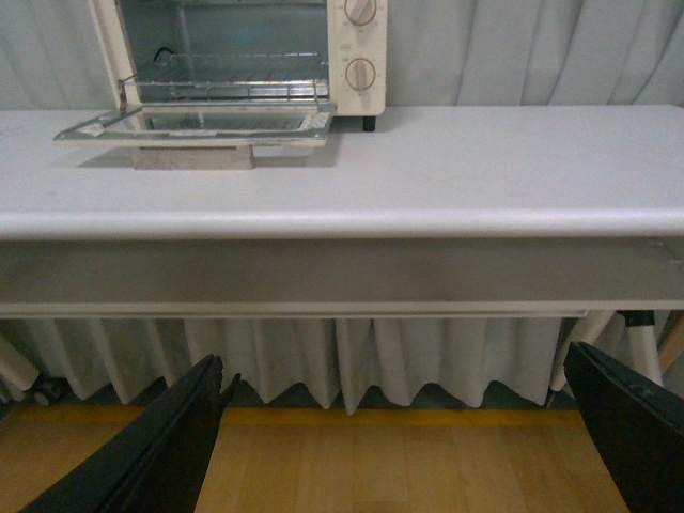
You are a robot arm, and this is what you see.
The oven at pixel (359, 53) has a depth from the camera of 54 centimeters.
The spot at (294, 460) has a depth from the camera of 92 centimeters.
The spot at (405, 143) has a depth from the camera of 56 centimeters.
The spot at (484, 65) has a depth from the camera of 67 centimeters.
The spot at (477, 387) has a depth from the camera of 97 centimeters.
